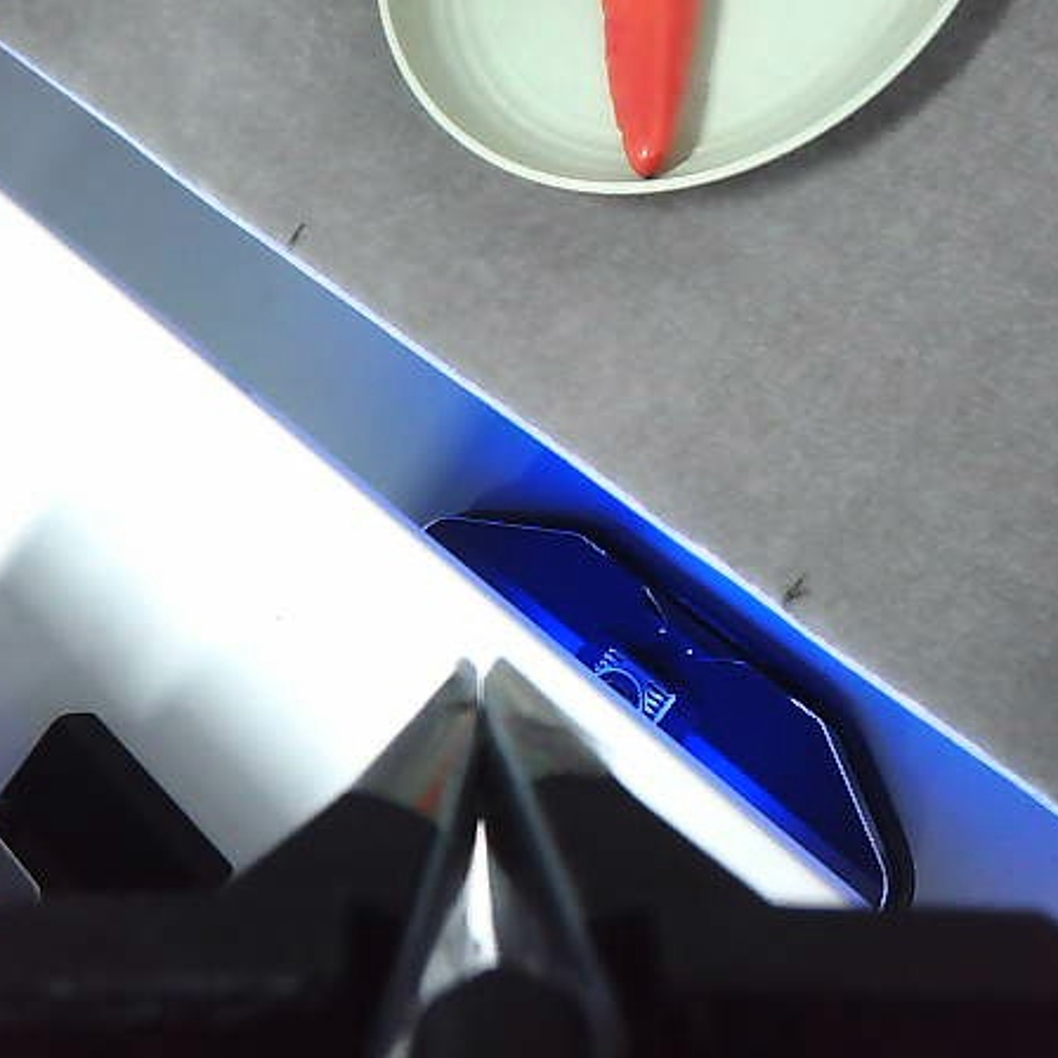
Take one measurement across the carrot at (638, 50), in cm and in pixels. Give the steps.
Real size ≈ 2.6 cm
Edges: (608, 50), (690, 50)
Size in pixels = 690 - 608 = 82 px
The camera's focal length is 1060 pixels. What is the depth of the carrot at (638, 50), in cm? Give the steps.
Depth = focal length × real size / size in pixels = 1060 × 2.6 / 82 = 33.6 cm
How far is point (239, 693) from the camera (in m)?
0.372
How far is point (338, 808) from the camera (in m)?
0.093
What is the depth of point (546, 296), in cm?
35.6
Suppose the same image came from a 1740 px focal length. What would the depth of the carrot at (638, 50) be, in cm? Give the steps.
Depth = focal length × real size / size in pixels = 1740 × 2.6 / 82 = 55.2 cm
